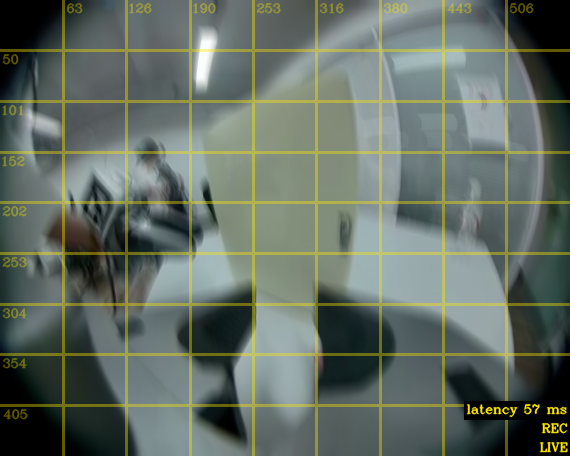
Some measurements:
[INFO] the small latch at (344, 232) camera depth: 0.135 metres
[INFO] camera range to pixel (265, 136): 0.137 metres
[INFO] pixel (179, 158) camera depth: 2.559 metres
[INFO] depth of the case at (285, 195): 0.152 metres
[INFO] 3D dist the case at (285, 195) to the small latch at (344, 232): 0.077 metres
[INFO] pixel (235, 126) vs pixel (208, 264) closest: Pixel (235, 126)
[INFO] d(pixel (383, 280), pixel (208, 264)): 0.463 metres
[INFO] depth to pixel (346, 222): 0.131 metres
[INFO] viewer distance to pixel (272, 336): 0.178 metres
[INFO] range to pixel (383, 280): 0.253 metres
